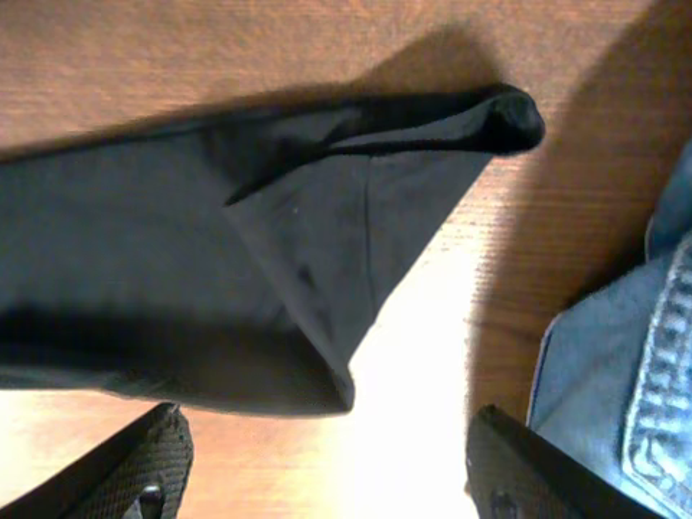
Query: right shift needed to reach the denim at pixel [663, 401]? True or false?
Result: True.
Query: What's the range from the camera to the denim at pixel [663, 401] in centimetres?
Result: 16
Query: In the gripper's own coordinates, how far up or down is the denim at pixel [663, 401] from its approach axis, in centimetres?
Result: down by 4
